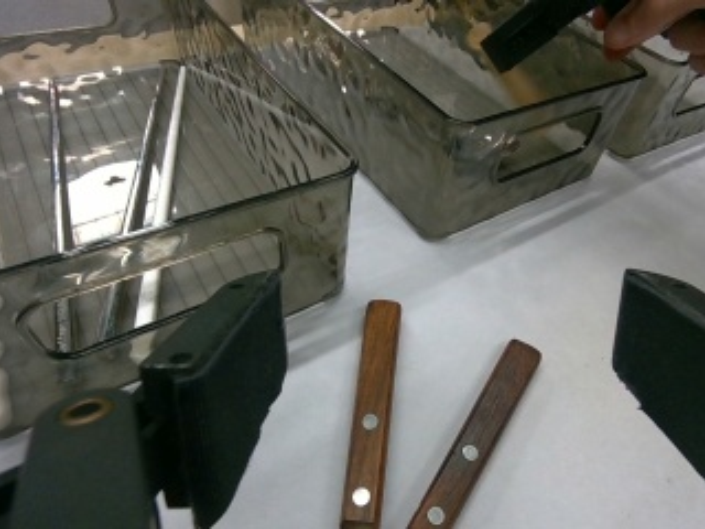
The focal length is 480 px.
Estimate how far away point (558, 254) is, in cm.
27.7
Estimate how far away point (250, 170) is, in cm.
28.4
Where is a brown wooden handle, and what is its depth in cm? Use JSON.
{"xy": [474, 446], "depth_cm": 18.4}
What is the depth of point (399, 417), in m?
0.197
